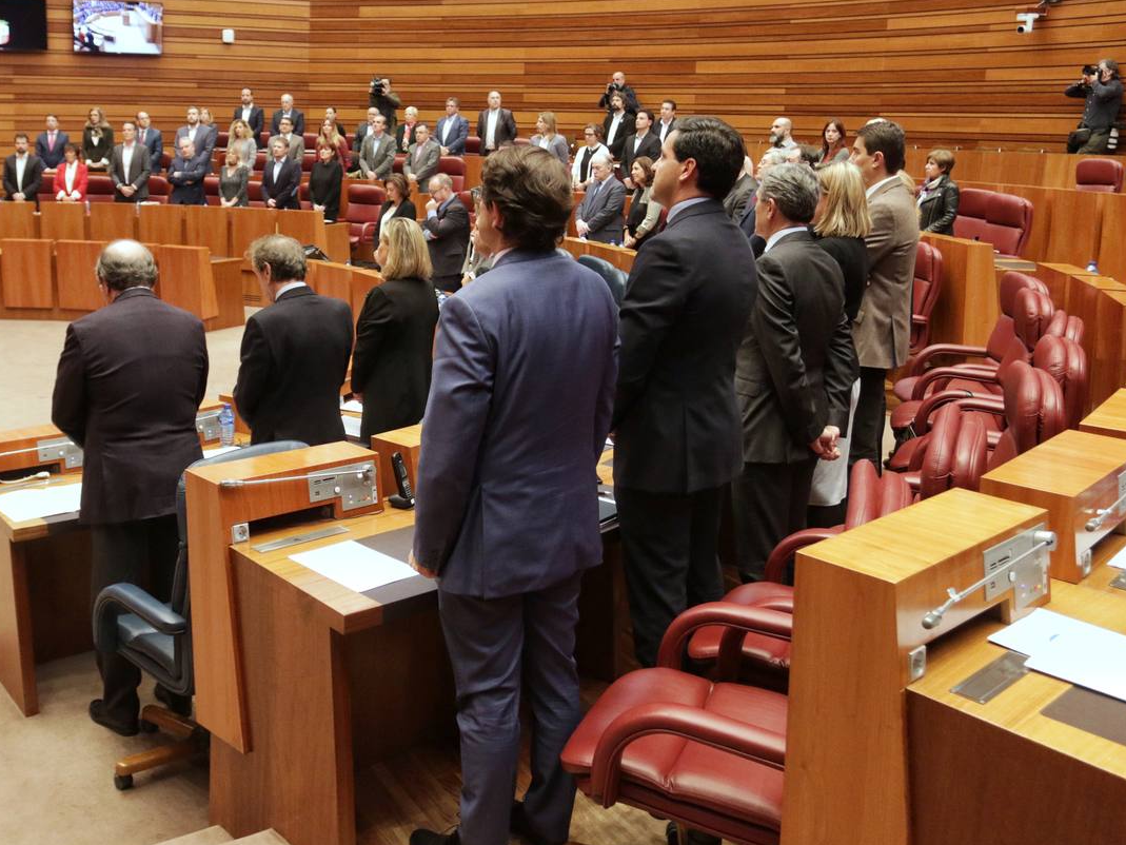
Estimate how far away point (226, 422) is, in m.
3.748
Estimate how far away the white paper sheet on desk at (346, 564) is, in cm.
217.8
